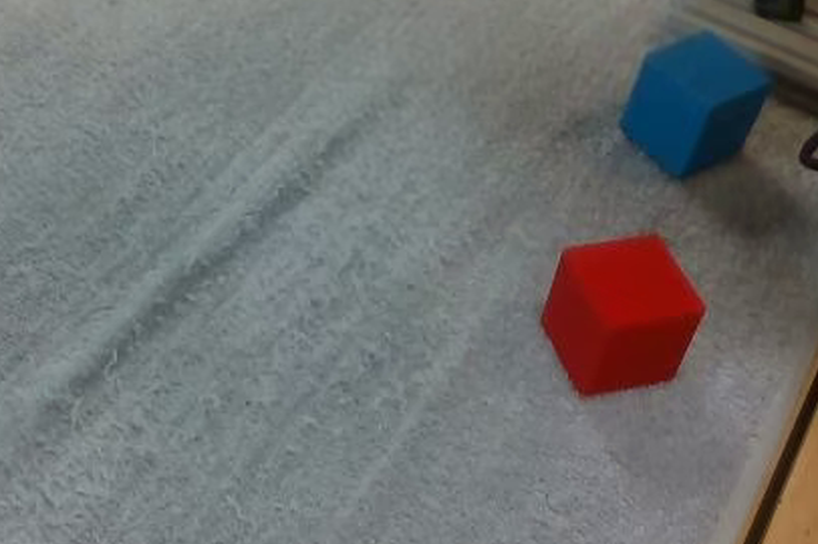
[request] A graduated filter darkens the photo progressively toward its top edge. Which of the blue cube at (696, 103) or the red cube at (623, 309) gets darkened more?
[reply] The blue cube
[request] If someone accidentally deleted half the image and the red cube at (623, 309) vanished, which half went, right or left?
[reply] Right
